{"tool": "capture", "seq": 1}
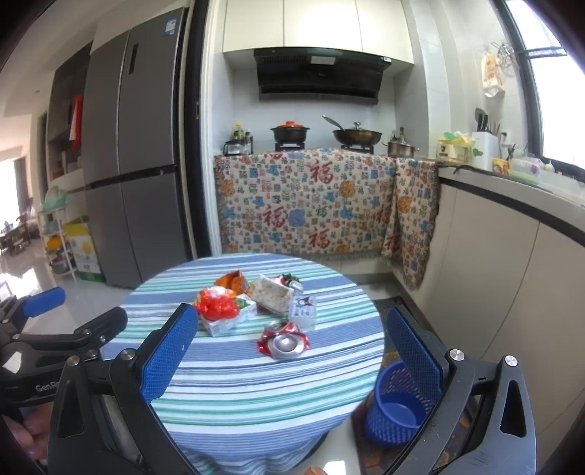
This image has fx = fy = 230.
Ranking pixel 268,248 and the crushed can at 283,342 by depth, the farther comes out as pixel 268,248.
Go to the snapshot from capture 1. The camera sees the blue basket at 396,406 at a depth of 0.58 meters.
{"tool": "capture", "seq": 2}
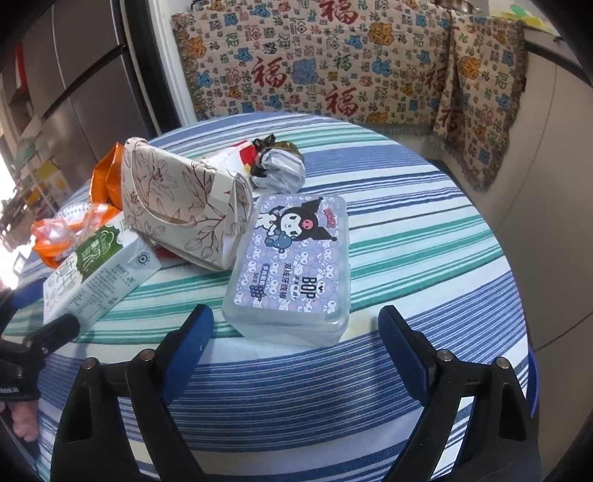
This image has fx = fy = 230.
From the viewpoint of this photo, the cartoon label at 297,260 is 0.11 meters away.
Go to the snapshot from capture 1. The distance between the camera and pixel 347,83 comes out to 1.29 meters.
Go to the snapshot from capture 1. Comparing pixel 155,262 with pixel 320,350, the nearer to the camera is pixel 320,350.
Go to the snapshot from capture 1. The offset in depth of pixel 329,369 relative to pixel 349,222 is -0.85 meters.
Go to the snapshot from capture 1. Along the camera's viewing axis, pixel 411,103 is 1.21 meters out.
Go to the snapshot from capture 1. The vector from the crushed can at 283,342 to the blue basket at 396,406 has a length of 0.59 meters.
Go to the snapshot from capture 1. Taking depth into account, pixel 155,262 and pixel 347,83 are 1.79 meters apart.
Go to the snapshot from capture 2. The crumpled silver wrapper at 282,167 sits 0.18 meters from the camera.
